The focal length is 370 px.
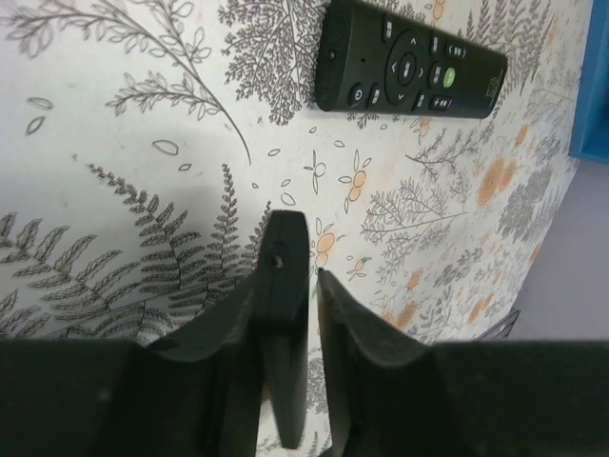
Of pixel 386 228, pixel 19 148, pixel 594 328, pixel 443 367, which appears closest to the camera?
pixel 443 367

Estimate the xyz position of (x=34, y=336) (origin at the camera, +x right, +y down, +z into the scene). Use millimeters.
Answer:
(-77, 31, 109)

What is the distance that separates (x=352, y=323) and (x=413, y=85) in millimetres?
121

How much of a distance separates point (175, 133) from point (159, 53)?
23 mm

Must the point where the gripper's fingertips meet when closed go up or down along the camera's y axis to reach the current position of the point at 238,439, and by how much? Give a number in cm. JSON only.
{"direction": "down", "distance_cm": 2.6}

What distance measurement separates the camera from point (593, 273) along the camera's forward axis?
0.612 meters

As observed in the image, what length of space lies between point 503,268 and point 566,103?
8.32 inches

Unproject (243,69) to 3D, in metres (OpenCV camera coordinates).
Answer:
(-0.018, -0.053, 0.121)

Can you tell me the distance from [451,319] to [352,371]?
39.7 centimetres

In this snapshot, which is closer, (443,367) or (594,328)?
(443,367)

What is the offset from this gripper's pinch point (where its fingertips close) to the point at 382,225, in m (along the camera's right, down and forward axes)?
(0.052, -0.022, 0.074)

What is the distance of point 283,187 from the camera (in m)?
0.155

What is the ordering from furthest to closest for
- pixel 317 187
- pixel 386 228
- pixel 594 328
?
pixel 594 328, pixel 386 228, pixel 317 187

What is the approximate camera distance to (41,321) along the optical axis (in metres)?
0.108

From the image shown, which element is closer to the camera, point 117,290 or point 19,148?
point 19,148

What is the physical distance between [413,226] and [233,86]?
6.76 inches

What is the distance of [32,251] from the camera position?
0.327 feet

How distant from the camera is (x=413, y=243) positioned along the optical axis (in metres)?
0.265

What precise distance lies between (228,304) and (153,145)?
0.172 feet

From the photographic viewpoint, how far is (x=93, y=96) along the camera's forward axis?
0.095m

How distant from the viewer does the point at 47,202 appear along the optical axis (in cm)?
9.7

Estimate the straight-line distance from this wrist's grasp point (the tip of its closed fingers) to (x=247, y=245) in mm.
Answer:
23

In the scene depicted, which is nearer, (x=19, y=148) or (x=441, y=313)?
(x=19, y=148)

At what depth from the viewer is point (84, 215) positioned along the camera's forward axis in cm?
10.5

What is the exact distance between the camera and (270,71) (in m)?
0.129

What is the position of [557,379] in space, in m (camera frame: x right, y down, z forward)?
(0.023, 0.013, 0.032)

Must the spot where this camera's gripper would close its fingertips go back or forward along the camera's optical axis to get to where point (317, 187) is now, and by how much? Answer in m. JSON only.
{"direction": "forward", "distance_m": 0.020}
